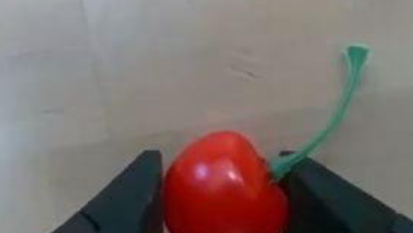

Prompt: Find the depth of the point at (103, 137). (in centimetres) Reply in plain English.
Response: I'd say 11.6 centimetres.

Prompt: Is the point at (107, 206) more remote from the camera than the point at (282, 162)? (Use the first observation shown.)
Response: no

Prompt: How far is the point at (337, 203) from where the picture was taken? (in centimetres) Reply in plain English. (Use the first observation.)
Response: Around 8.0 centimetres.

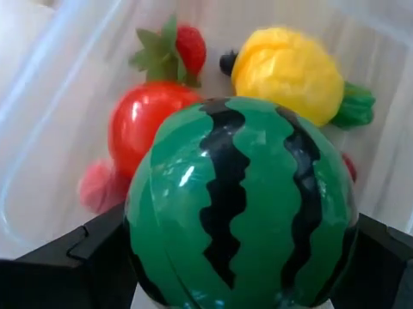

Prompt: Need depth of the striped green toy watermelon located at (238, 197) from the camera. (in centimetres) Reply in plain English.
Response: Approximately 6.1 centimetres.

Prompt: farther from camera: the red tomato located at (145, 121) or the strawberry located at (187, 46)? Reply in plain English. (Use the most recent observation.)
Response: The strawberry is the farther one.

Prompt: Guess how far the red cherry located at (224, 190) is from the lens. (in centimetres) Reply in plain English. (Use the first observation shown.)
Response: Maybe 9.3 centimetres.

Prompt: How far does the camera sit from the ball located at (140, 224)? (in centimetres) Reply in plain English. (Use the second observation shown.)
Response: 6.8 centimetres.

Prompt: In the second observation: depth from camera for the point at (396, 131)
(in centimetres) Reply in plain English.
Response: 17.2 centimetres, roughly.

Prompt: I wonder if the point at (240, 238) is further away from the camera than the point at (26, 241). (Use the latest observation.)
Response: no

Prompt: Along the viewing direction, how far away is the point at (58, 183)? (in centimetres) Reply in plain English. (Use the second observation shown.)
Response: Close to 16.8 centimetres.

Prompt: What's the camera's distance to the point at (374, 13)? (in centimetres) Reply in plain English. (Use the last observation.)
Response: That's 18.4 centimetres.

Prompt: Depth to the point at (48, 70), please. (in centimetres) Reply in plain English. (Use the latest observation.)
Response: 17.9 centimetres, roughly.

